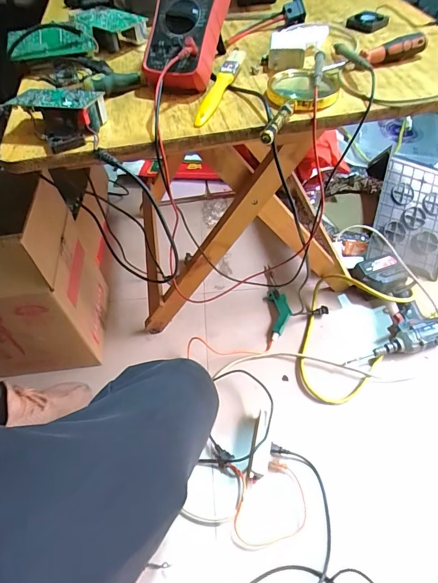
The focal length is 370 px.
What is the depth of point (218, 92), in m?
0.476
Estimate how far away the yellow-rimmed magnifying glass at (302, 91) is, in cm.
47.1
